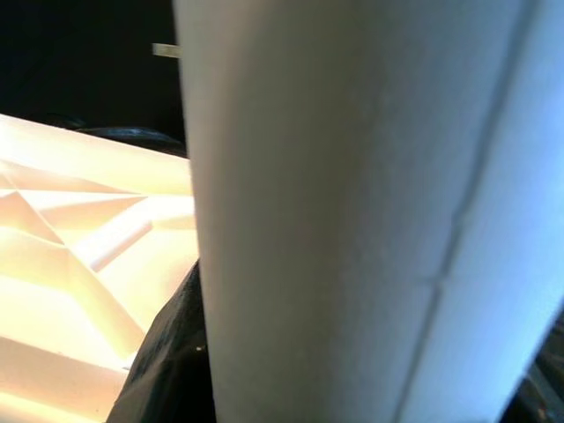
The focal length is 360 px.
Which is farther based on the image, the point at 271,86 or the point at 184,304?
the point at 184,304

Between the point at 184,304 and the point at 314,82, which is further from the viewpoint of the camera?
the point at 184,304

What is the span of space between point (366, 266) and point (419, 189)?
14mm

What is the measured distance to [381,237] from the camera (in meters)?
0.05

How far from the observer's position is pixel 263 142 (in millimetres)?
49

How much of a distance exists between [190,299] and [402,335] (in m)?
0.04

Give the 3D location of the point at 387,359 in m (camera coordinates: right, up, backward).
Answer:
(0.018, -0.026, -0.061)

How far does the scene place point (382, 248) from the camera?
0.05 m

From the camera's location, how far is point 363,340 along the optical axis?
0.195ft

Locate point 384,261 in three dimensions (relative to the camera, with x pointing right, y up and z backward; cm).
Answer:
(1.5, -0.8, -5.4)

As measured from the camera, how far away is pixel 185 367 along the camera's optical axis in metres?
0.06

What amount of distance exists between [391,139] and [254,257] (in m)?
0.03

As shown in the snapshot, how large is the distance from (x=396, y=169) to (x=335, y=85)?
1.4 cm

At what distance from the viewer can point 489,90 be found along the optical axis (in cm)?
4.4

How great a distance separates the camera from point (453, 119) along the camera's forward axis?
4.5cm

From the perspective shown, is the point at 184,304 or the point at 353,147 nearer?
the point at 353,147

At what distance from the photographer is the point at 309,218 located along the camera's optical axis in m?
0.05

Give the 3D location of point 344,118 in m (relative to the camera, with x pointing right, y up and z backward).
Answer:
(0.008, 0.011, -0.045)

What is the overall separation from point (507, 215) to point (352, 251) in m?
0.02

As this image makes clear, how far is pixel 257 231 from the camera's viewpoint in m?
0.06
